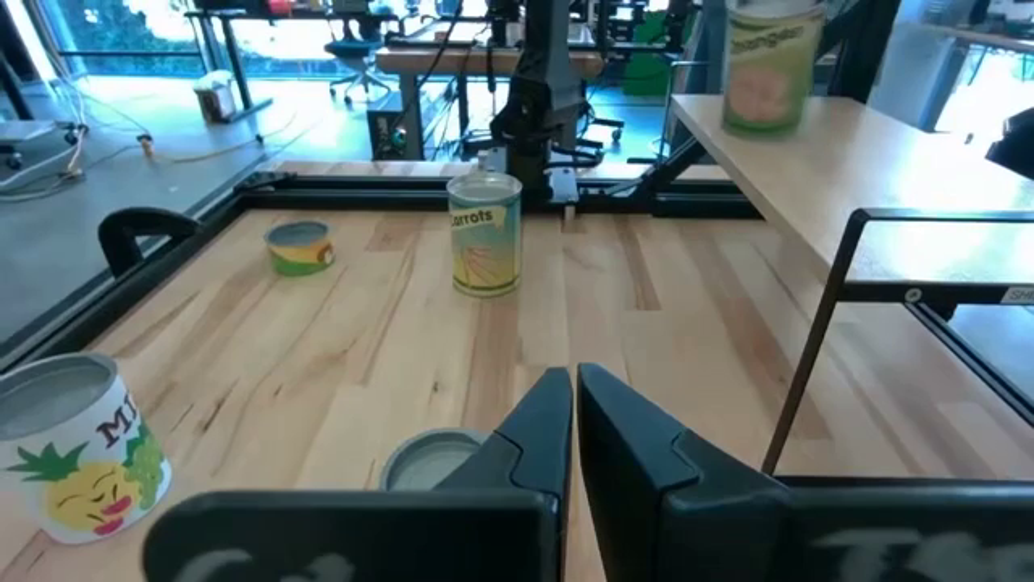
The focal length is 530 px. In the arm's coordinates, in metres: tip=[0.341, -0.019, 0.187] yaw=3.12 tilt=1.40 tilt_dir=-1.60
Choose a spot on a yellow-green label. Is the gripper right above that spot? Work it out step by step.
Yellow-green label: pixel (773, 42)
Spot straight below the gripper: below the picture
Gap right in the picture ~ 0.181 m
Gap up in the picture ~ 0.356 m
Picture right, in the arm's axes = (cos(yaw), sin(yaw)) = (cos(3.12), sin(3.12)) = (-1.000, 0.022)
Picture up, in the arm's axes = (-sin(yaw), cos(yaw)) = (-0.022, -1.000)
Move = gap right * picture right + gap up * picture up = 0.181 * (-1.000, 0.022) + 0.356 * (-0.022, -1.000) = (-0.189, -0.352) m
Target = tip + move = (0.341, -0.019) + (-0.189, -0.352) = (0.152, -0.371) m
Length of the move = sqrt((-0.189)**2 + (-0.352)**2) = 0.400 m
Lined up (within 0.02 m)? 0.400 >= 0.02, so no
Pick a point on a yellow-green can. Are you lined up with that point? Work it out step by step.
Yellow-green can: pixel (482, 191)
Spot straight below the gripper: below the picture
Gap right in the picture ~ -0.045 m
Gap up in the picture ~ 0.360 m
Picture right, in the arm's axes = (cos(yaw), sin(yaw)) = (cos(3.12), sin(3.12)) = (-1.000, 0.022)
Picture up, in the arm's axes = (-sin(yaw), cos(yaw)) = (-0.022, -1.000)
Move = gap right * picture right + gap up * picture up = -0.045 * (-1.000, 0.022) + 0.360 * (-0.022, -1.000) = (0.037, -0.361) m
Target = tip + move = (0.341, -0.019) + (0.037, -0.361) = (0.378, -0.380) m
Length of the move = sqrt(0.037**2 + (-0.361)**2) = 0.363 m
Lined up (within 0.02 m)? 0.363 >= 0.02, so no
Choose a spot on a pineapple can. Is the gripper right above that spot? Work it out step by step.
Pineapple can: pixel (84, 463)
Spot straight below the gripper: below the picture
Gap right in the picture ~ -0.231 m
Gap up in the picture ~ 0.101 m
Picture right, in the arm's axes = (cos(yaw), sin(yaw)) = (cos(3.12), sin(3.12)) = (-1.000, 0.022)
Picture up, in the arm's axes = (-sin(yaw), cos(yaw)) = (-0.022, -1.000)
Move = gap right * picture right + gap up * picture up = -0.231 * (-1.000, 0.022) + 0.101 * (-0.022, -1.000) = (0.229, -0.106) m
Target = tip + move = (0.341, -0.019) + (0.229, -0.106) = (0.570, -0.125) m
Length of the move = sqrt(0.229**2 + (-0.106)**2) = 0.252 m
Lined up (within 0.02 m)? 0.252 >= 0.02, so no
